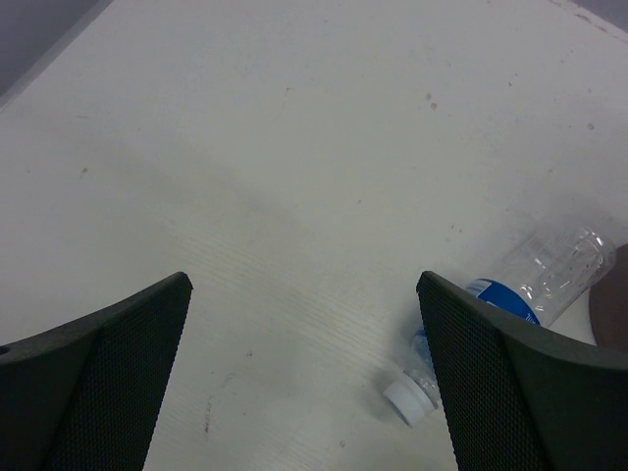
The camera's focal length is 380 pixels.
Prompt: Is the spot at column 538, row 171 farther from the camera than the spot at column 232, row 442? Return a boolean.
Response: True

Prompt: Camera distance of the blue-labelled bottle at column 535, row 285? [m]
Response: ~0.332 m

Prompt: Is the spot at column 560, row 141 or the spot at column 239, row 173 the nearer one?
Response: The spot at column 239, row 173

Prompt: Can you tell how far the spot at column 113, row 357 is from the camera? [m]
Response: ~0.106 m

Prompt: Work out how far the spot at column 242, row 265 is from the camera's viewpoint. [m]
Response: ~0.296 m

